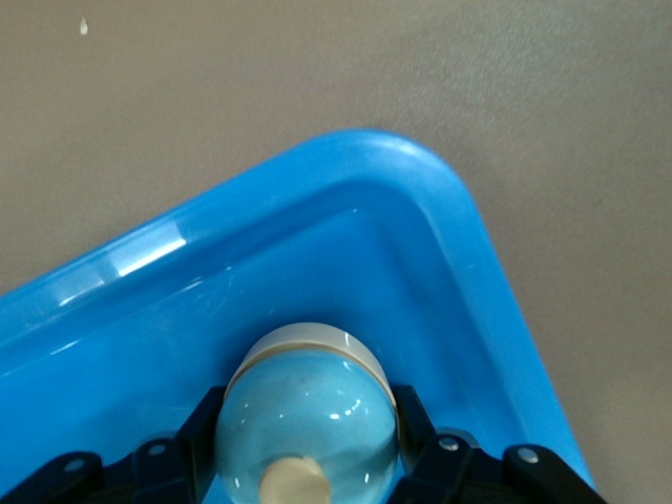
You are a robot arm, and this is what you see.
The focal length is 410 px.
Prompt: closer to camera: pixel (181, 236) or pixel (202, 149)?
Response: pixel (181, 236)

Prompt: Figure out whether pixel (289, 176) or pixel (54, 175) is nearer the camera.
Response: pixel (289, 176)

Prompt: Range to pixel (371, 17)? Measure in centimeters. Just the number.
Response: 13.7

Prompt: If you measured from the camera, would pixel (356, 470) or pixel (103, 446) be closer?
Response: pixel (356, 470)

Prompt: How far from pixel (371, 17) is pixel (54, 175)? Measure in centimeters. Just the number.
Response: 12.9

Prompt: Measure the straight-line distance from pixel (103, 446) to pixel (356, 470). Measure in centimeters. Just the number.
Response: 11.4

